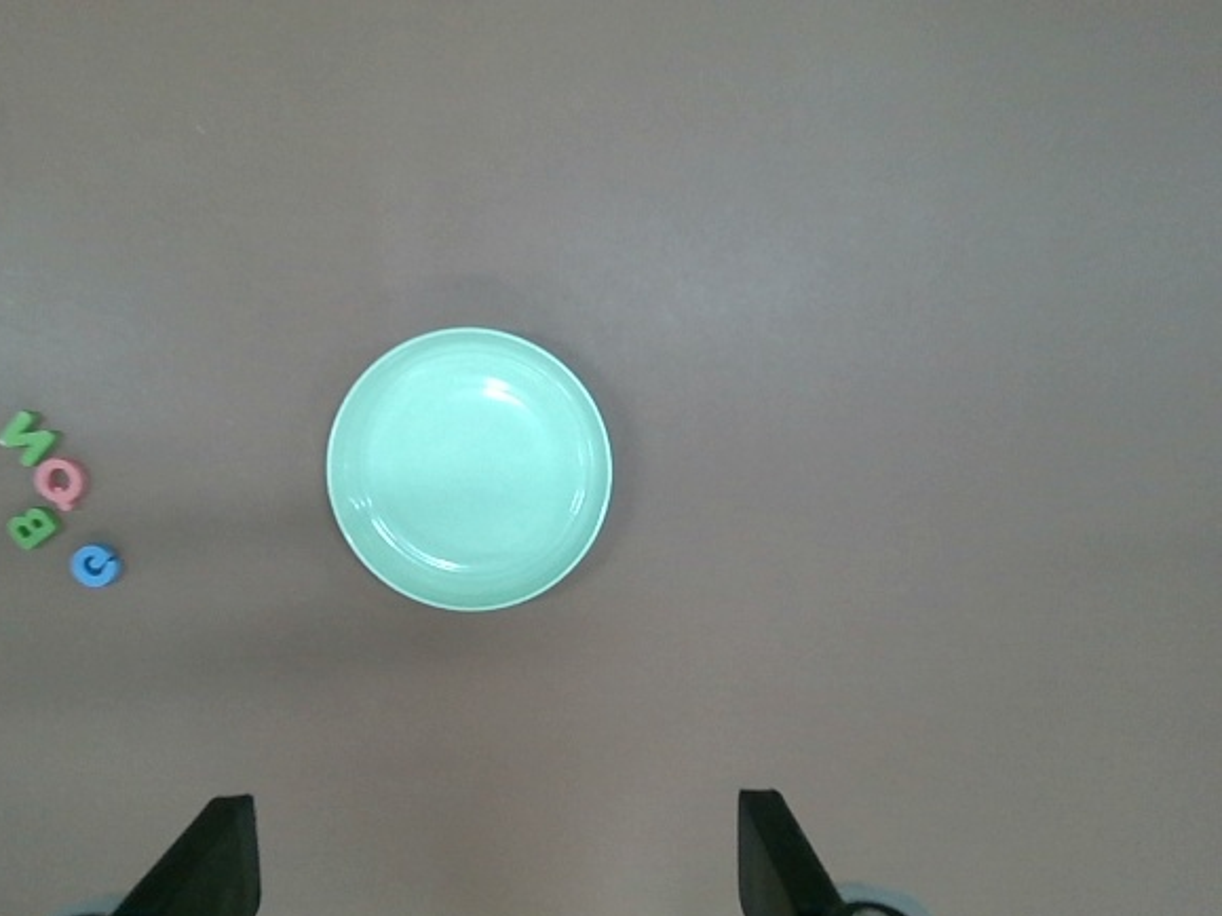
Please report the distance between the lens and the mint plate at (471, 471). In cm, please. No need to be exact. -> 59 centimetres
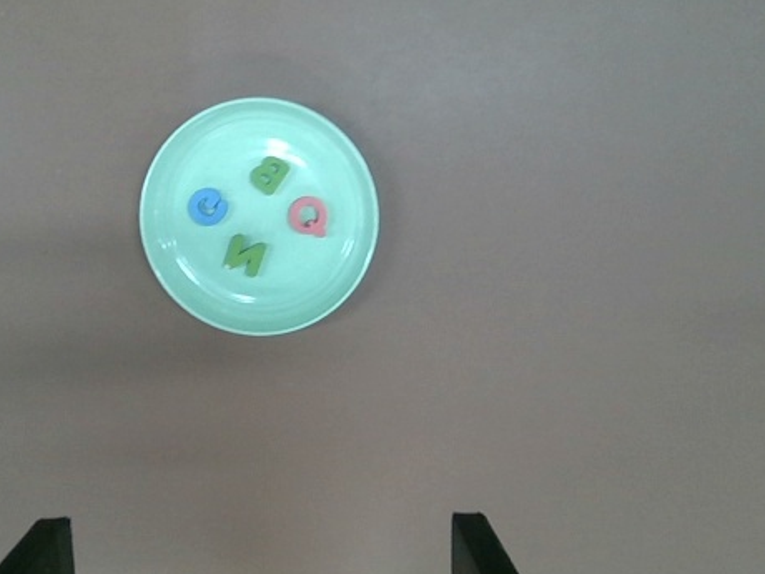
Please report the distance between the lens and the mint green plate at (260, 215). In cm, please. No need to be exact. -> 56 centimetres
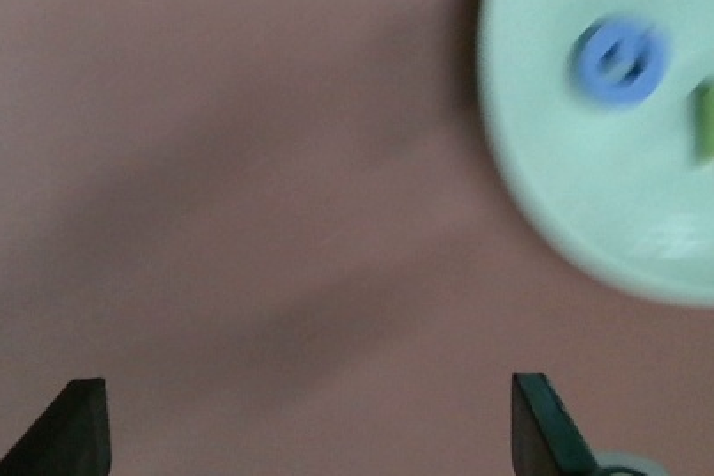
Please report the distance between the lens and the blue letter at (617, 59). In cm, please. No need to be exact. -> 24 centimetres
